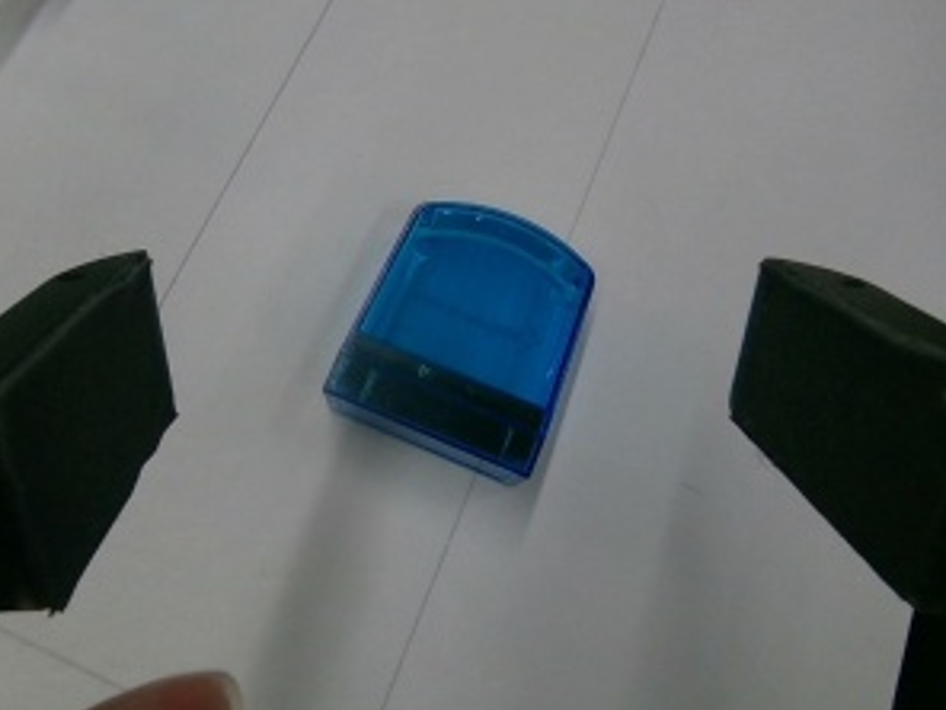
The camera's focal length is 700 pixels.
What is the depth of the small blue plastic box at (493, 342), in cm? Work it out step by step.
Real size ≈ 4.9 cm
Edge pixels: (376, 290), (566, 375)
Size in the image = √((566 − 376)² + (375 − 290)²) = 208 px
Depth = focal length × real size / size in the image = 700 × 4.9 / 208 = 16.5 cm
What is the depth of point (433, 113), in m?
0.199
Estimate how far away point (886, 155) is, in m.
0.199
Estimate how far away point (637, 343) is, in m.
0.182
